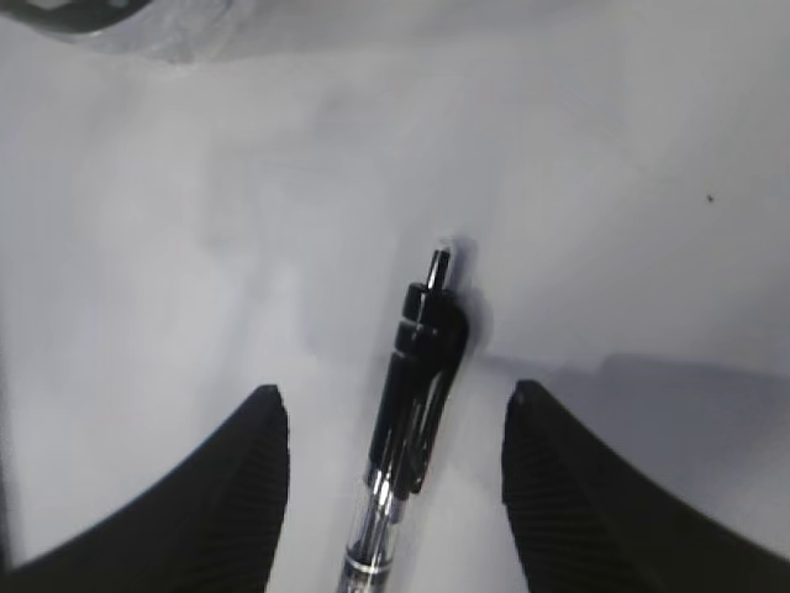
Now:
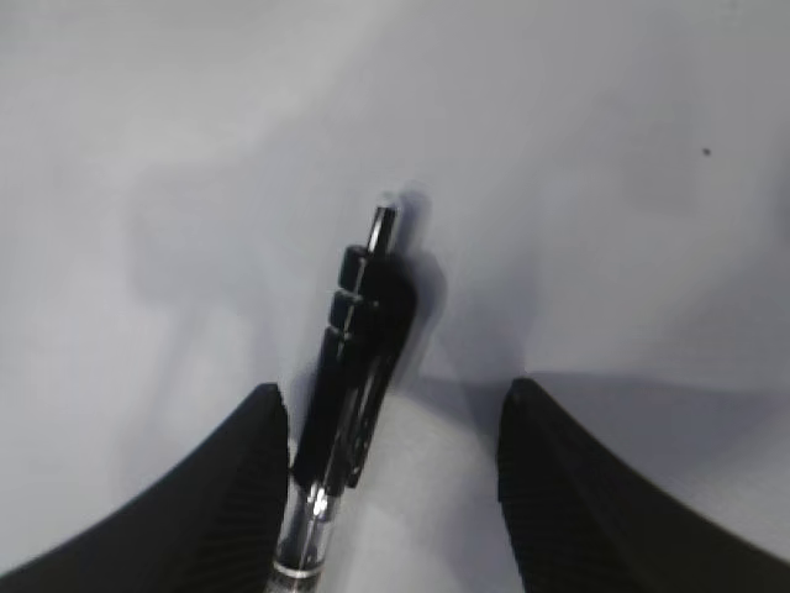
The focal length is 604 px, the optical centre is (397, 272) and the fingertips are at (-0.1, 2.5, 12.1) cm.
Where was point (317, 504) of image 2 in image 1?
[388, 506]
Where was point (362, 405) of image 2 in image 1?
[424, 417]
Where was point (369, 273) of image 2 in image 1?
[428, 306]
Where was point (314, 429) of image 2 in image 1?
[384, 438]
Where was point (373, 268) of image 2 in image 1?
[431, 302]
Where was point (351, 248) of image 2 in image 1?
[413, 285]
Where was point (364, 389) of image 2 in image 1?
[426, 402]
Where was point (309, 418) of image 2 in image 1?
[380, 427]
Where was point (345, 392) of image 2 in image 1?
[410, 405]
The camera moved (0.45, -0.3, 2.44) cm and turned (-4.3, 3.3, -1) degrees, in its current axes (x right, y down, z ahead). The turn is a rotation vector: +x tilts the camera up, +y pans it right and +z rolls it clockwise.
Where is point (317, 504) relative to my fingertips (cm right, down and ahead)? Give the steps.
In image 1: (388, 506)
Lens distortion: small
Corrected for the turn = (388, 506) rotated by (4.3, -3.3, 1) degrees = (350, 455)
Disparity in y = 455 - 504 = -49 px
Pixels from centre = 455 - 272 = 183 px
Depth = (focal length × move down - pixels from centre × move ahead) / disparity = (604 × (-0.3) - 183 × 2.44) / (-49) = (-181.2 - 446.52) / (-49) = -627.72 / (-49) = 12.8 cm
Right of the camera = (x - centre x) × depth / focal length = (317 - 397) × 12.8 / 604 = -1.7 cm
Down from the camera = (y - centre y) × depth / focal length = (504 - 272) × 12.8 / 604 = 4.9 cm
Offset = (right, down, depth) - fingertips = (-1.7, 4.9, 12.8) - (-0.1, 2.5, 12.1) = (-1.6, 2.4, 0.7) cm
Between the fingers? no
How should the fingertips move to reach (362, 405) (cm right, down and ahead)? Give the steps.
In image 1: (424, 417)
Lens distortion: small
Corrected for the turn = (424, 417) rotated by (4.3, -3.3, 1) degrees = (387, 370)
Disparity in y = 370 - 405 = -35 px
Pixels from centre = 370 - 272 = 98 px
Depth = (focal length × move down - pixels from centre × move ahead) / disparity = (604 × (-0.3) - 98 × 2.44) / (-35) = (-181.2 - 239.12) / (-35) = -420.32 / (-35) = 12.0 cm
Right of the camera = (x - centre x) × depth / focal length = (362 - 397) × 12.0 / 604 = -0.7 cm
Down from the camera = (y - centre y) × depth / focal length = (405 - 272) × 12.0 / 604 = 2.6 cm
Offset = (right, down, depth) - fingertips = (-0.7, 2.6, 12.0) - (-0.1, 2.5, 12.1) = (-0.6, 0.1, -0.1) cm
Between the fingers? yes
